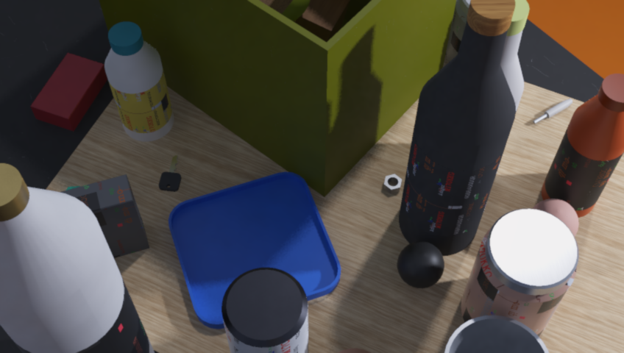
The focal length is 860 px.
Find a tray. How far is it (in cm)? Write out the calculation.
Pixel: (252, 240)
Endpoints: (182, 271), (324, 225)
Apparent size = √((324 - 182)² + (271 - 225)²) = 149 px
Real size ≈ 14.0 cm
Depth = focal length · real size / apparent size = 860 · 14.0 / 149 = 80.8 cm
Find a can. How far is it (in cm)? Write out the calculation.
Pixel: (266, 313)
Endpoints: (221, 309), (307, 309)
Apparent size = 307 - 221 = 86 px
Real size ≈ 6.5 cm
Depth = focal length · real size / apparent size = 860 · 6.5 / 86 = 65.0 cm
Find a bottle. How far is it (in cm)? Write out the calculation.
Pixel: (460, 135)
Endpoints: (416, 117), (509, 133)
Apparent size = √((509 - 416)² + (133 - 117)²) = 94 px
Real size ≈ 7.3 cm
Depth = focal length · real size / apparent size = 860 · 7.3 / 94 = 66.8 cm
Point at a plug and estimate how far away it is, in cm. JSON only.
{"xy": [554, 110], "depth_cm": 89.3}
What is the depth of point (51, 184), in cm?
85.5
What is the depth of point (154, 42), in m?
0.865
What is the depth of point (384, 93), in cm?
81.8
